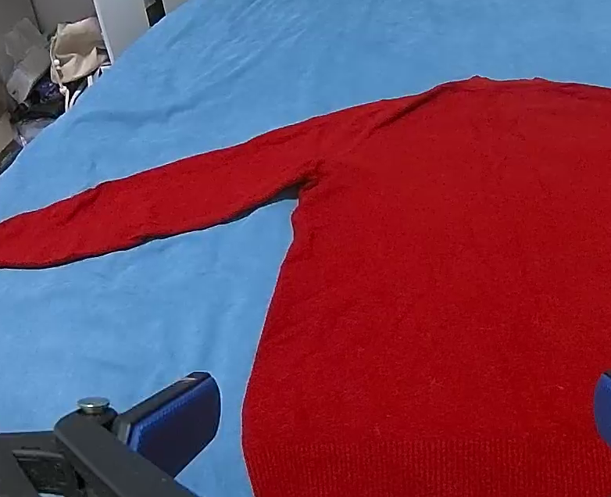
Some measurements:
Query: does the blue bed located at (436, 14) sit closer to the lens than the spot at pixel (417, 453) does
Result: no
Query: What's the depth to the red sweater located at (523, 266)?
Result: 44.7cm
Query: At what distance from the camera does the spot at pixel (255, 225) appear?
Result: 55.9cm
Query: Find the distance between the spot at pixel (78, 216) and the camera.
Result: 61.8cm
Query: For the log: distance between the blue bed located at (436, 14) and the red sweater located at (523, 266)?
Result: 62.7cm
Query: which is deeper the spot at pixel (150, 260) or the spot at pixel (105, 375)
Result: the spot at pixel (150, 260)
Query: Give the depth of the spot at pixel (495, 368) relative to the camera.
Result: 38.2cm
